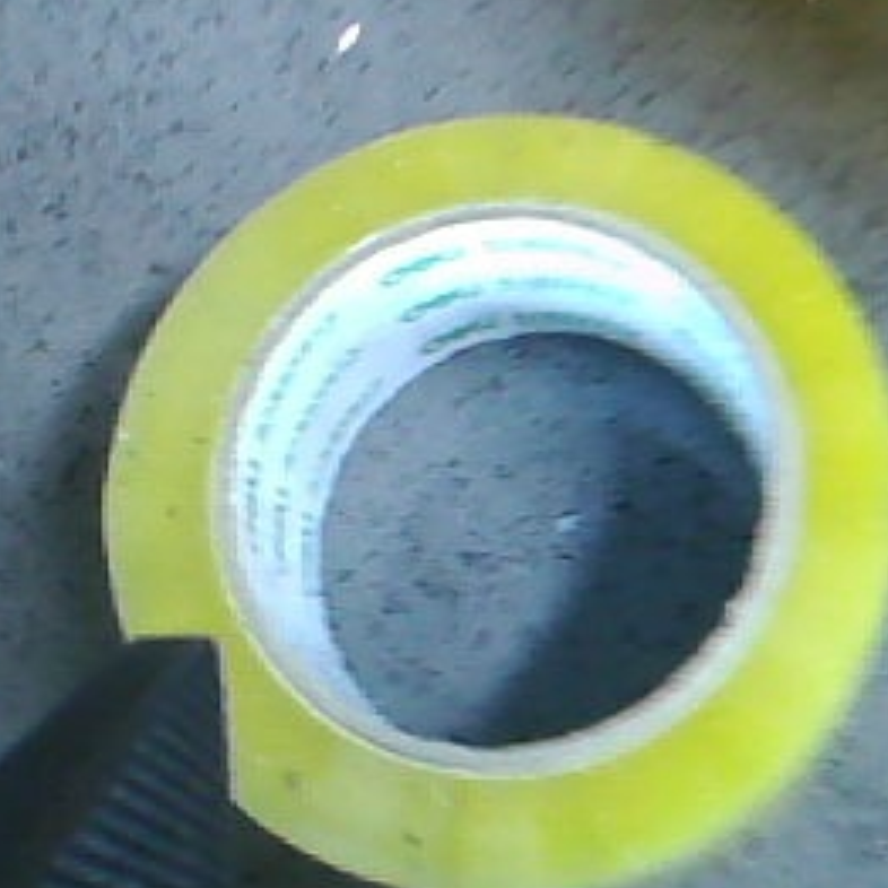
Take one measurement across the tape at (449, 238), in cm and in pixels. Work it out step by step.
True size: about 11.4 cm
Edges: (301, 180), (730, 831)
Size in pixels = sqrt((730 - 301)^2 + (831 - 180)^2) = 780 px
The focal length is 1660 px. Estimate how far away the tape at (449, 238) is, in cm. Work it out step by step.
Depth = focal length * true size / size in pixels = 1660 * 11.4 / 780 = 24.3 cm
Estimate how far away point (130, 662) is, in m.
0.105
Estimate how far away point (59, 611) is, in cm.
27.9
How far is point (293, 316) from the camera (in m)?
0.246
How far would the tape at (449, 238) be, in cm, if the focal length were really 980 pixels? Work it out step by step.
Depth = focal length * true size / size in pixels = 980 * 11.4 / 780 = 14.3 cm
